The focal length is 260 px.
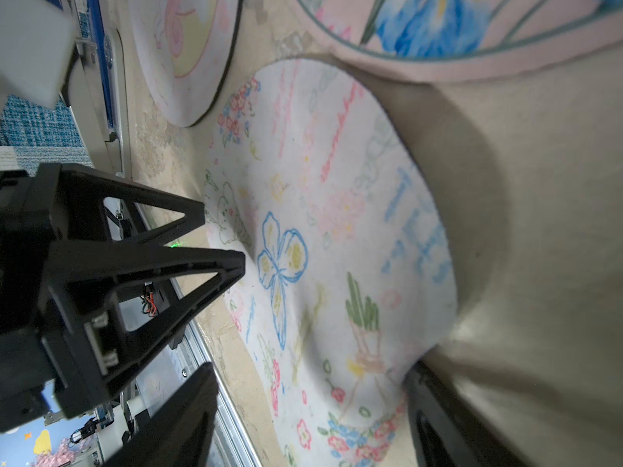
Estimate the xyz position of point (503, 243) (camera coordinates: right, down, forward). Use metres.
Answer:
(0.048, 0.002, 0.065)

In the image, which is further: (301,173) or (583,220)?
(301,173)

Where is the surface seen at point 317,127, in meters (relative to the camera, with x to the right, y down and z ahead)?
(0.002, -0.035, 0.093)

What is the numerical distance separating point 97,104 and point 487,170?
379mm

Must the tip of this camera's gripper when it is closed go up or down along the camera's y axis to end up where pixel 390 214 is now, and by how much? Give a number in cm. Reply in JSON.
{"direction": "up", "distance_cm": 5.6}

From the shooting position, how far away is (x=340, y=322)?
10.6cm

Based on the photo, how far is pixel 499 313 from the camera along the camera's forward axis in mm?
69

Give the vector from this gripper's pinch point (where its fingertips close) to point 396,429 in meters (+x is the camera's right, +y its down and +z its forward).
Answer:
(0.031, 0.019, 0.004)

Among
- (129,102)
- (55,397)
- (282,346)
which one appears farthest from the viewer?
(129,102)

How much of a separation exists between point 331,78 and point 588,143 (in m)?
0.067

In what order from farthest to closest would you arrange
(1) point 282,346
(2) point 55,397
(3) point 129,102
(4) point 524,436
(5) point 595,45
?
(3) point 129,102 → (1) point 282,346 → (2) point 55,397 → (4) point 524,436 → (5) point 595,45

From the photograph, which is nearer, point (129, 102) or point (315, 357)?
point (315, 357)

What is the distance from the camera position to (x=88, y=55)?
27.6 cm

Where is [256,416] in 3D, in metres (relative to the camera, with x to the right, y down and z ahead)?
(-0.040, 0.125, 0.193)

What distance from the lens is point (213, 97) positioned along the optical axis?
0.455 feet

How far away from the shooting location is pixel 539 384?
0.066 m

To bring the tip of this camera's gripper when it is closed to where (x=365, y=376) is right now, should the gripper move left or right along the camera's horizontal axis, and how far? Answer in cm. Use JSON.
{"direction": "right", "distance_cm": 2.0}

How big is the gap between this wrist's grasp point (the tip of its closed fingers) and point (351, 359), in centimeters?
1.8

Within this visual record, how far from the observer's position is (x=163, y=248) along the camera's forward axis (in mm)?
118

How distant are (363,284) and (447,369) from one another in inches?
1.39

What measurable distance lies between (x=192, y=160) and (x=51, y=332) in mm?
114

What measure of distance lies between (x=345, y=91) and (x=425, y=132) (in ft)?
0.096

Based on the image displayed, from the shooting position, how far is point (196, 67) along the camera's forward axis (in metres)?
0.145

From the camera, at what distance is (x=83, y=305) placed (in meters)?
0.097

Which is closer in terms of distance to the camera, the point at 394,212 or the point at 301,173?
the point at 394,212

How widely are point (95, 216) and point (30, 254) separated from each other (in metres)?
0.063

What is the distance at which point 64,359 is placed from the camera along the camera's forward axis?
96mm
